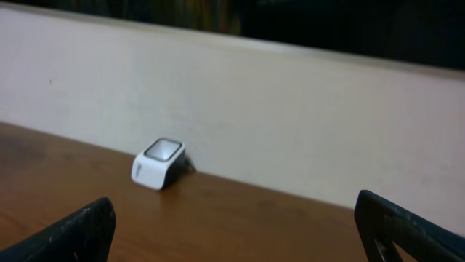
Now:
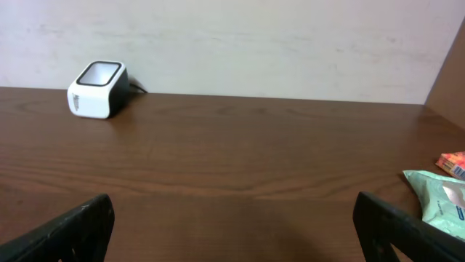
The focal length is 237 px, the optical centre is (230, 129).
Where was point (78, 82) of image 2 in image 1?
[144, 154]
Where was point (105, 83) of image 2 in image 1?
[166, 159]
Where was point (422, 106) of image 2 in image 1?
out of view
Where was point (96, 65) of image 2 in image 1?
[162, 141]
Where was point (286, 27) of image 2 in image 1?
[332, 138]
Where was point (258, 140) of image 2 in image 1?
[293, 245]
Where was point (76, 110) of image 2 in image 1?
[136, 177]
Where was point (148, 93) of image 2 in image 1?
[197, 171]
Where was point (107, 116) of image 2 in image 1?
[159, 188]
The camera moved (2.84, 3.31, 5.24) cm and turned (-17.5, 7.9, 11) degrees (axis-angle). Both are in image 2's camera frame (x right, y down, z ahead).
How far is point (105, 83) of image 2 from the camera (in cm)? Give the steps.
Match in image 1: (166, 159)
Lens distortion: small
With the camera's turn undone = (166, 159) rotated by (17.5, -7.9, -11) degrees = (130, 102)
Disparity in x = 130 - 105 = 25 px
Pixels from centre = 130 - 230 = -100 px
Depth = (focal length * move right - pixels from centre * move ahead) / disparity = (237 * 2.84 - (-100) * 5.24) / 25 = (673.08 - (-524)) / 25 = 1197.08 / 25 = 47.9 cm
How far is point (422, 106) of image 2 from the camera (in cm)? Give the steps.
Match in image 1: out of view, so can't triangulate
Depth by eye ≈ 62.8 cm
